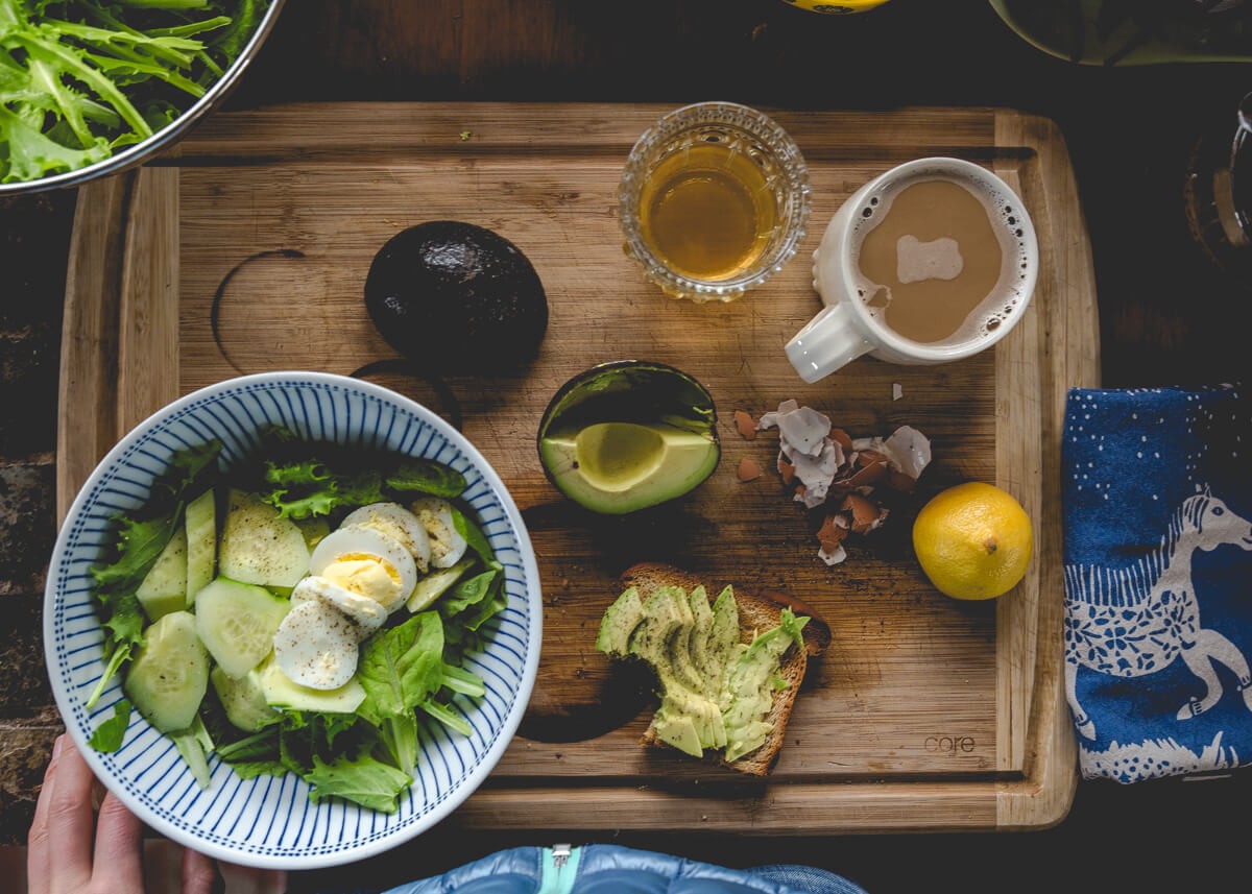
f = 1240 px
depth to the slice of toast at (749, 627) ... 60.4 cm.
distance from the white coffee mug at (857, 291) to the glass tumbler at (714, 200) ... 9.3 cm.
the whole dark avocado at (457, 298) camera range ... 55.3 cm.
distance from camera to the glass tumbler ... 61.3 cm.
